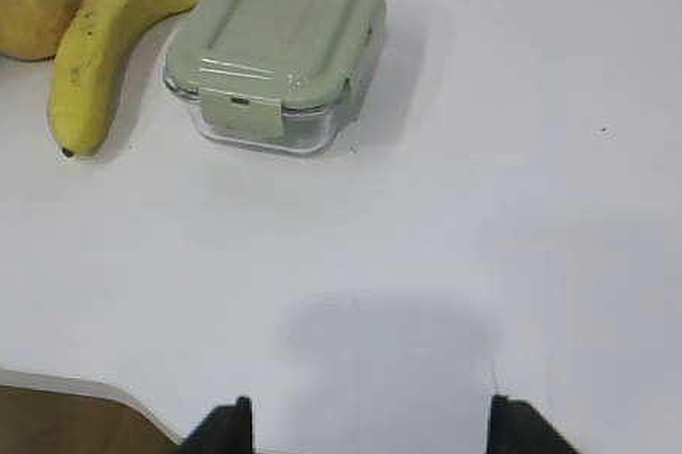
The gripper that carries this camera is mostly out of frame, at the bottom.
(1) To point the jaws dead-on at the pear, how much should they move horizontally and vertically in the gripper frame (millimetres)?
Solution: left by 197, up by 48
(2) how far away is the pear from the camera in this shot
(in millimetres) Just the number.
Solution: 452
